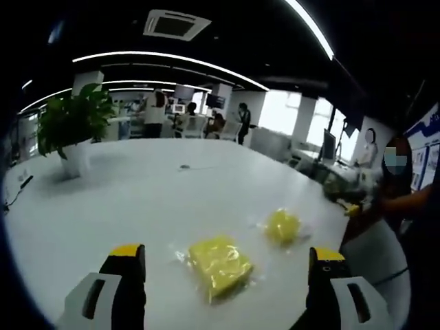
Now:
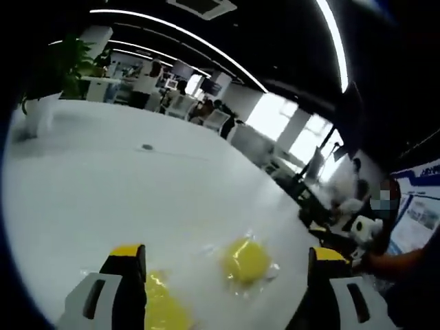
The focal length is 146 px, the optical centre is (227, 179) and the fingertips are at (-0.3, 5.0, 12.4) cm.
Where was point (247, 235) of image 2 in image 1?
[279, 209]
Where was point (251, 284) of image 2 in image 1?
[291, 243]
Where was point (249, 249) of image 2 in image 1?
[284, 217]
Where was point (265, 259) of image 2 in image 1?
[297, 221]
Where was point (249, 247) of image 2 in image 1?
[283, 216]
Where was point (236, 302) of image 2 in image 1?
[281, 258]
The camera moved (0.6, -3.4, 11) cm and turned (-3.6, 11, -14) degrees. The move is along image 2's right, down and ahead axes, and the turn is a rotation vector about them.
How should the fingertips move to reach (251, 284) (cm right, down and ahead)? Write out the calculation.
In image 1: (291, 243)
Lens distortion: too large to triangulate
Estimated depth ~ 21.5 cm
Right of the camera ~ 4.5 cm
Down from the camera ~ 19.2 cm
Offset = (right, down, depth) - fingertips = (4.5, 19.2, 21.5) - (-0.3, 5.0, 12.4) = (4.8, 14.2, 9.1) cm
Is that point where the fingertips would close? no
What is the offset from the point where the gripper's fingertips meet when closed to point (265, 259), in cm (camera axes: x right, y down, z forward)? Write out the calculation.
In image 1: (297, 221)
Lens distortion: too large to triangulate
Estimated depth ~ 23.2 cm
Right of the camera ~ 7.0 cm
Down from the camera ~ 14.6 cm
Offset = (right, down, depth) - fingertips = (7.0, 14.6, 23.2) - (-0.3, 5.0, 12.4) = (7.3, 9.6, 10.8) cm
Is that point where the fingertips would close? no
